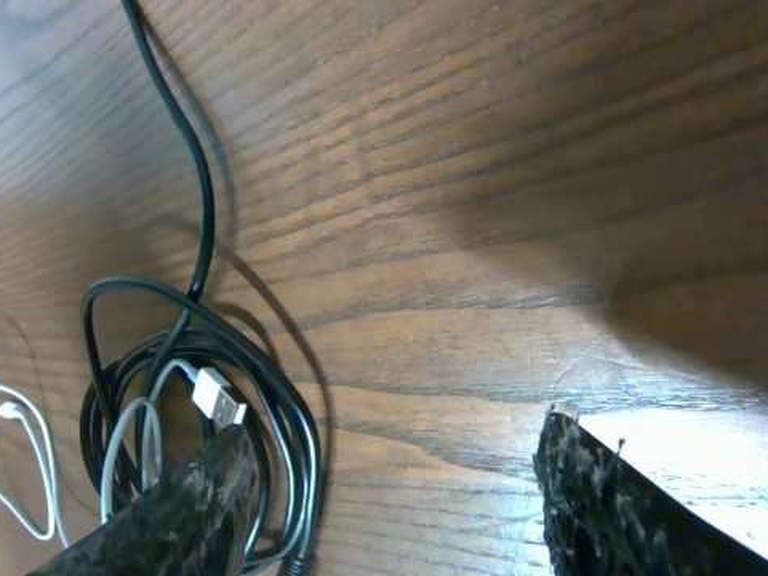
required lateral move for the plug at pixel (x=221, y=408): left
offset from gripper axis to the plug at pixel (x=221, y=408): 6.0 centimetres to the left, then 5.0 centimetres down
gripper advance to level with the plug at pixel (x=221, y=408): 8.4 centimetres
